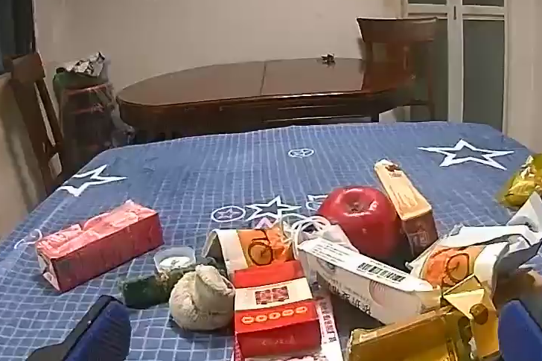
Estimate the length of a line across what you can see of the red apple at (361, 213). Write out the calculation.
Physical span ≈ 7.5 cm
Edge pixels: (335, 189), (397, 245)
Apparent span = √((397 - 335)² + (245 - 189)²) = 84 px
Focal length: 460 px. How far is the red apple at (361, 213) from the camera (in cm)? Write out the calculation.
Distance = focal length × physical span / apparent span = 460 × 7.5 / 84 = 41.1 cm
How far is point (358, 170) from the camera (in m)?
0.641
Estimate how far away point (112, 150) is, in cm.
81.4
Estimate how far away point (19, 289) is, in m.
0.369
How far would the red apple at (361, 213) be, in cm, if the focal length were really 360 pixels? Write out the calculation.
Distance = focal length × physical span / apparent span = 360 × 7.5 / 84 = 32.1 cm
